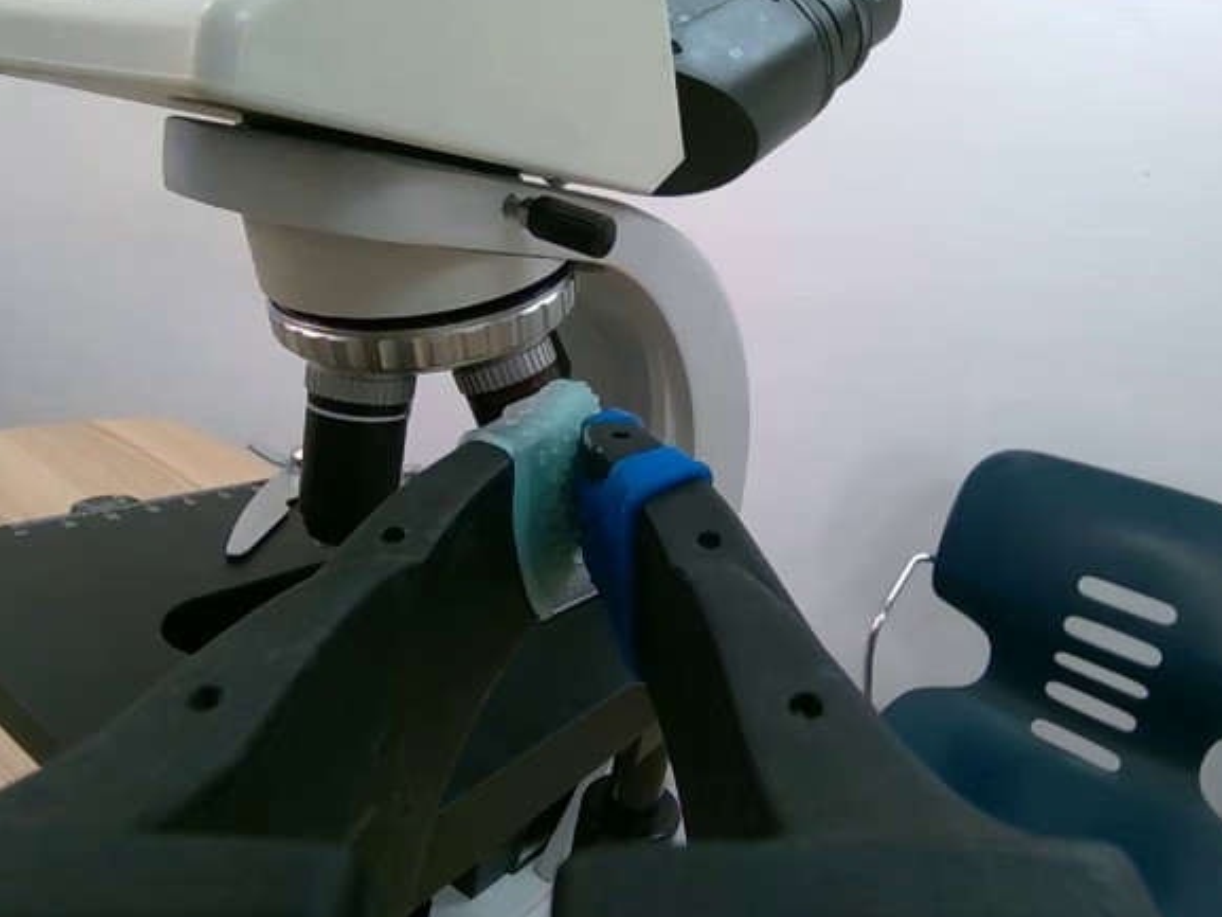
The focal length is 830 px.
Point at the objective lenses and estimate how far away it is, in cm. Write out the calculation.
Position in the image: (356, 452)
Opposite edges: (304, 452), (401, 462)
Size in the image = √((401 - 304)² + (462 - 452)²) = 98 px
Real size ≈ 2.1 cm
Depth = focal length × real size / size in the image = 830 × 2.1 / 98 = 17.8 cm
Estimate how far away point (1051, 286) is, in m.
1.035
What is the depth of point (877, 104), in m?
1.034
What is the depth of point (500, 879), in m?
0.248
